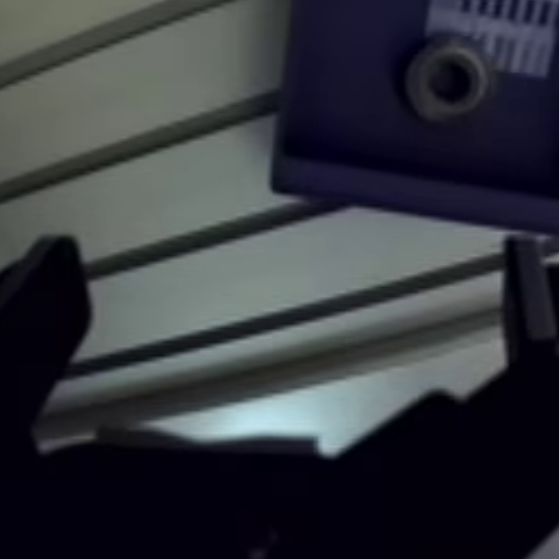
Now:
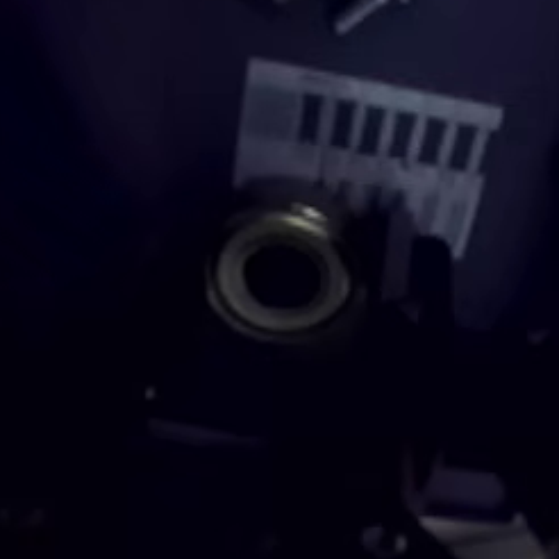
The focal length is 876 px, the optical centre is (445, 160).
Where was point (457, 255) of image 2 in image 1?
[543, 74]
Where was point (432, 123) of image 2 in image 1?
[529, 1]
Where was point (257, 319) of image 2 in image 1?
[439, 108]
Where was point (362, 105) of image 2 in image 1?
out of view
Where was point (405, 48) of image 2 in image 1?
out of view
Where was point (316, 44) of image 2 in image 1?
out of view
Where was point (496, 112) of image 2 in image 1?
out of view
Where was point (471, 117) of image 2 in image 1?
out of view
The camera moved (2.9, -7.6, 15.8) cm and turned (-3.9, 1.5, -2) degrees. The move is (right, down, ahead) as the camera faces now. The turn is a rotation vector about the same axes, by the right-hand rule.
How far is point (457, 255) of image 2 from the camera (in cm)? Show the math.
In image 1: (543, 74)
Lens distortion: small
With the camera's turn undone = (543, 74) rotated by (3.9, -1.5, 2) degrees = (525, 17)
Disparity in y = 17 − 255 = -238 px
Pixels from centre = 17 − 160 = -143 px
Depth = (focal length × move down − pixels from centre × move ahead) / disparity = (876 × (-7.6) − (-143) × 15.8) / (-238) = (-6657.6 − (-2259.4)) / (-238) = -4398.2 / (-238) = 18.5 cm
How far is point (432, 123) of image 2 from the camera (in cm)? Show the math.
In image 1: (529, 1)
Lens distortion: small
With the camera's turn undone = (529, 1) rotated by (3.9, -1.5, 2) degrees = (514, -58)
Disparity in y = -58 − 123 = -181 px
Pixels from centre = -58 − 160 = -218 px
Depth = (focal length × move down − pixels from centre × move ahead) / disparity = (876 × (-7.6) − (-218) × 15.8) / (-181) = (-6657.6 − (-3444.4)) / (-181) = -3213.2 / (-181) = 17.8 cm
